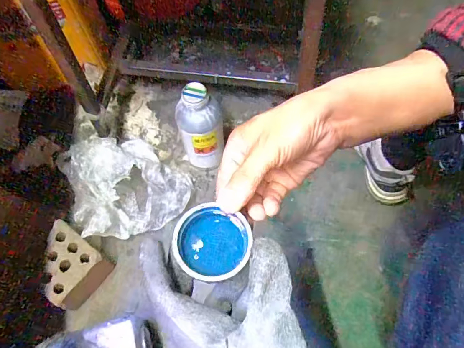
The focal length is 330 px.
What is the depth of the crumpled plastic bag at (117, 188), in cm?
68.3
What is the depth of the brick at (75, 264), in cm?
61.4
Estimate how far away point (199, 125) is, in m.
0.632
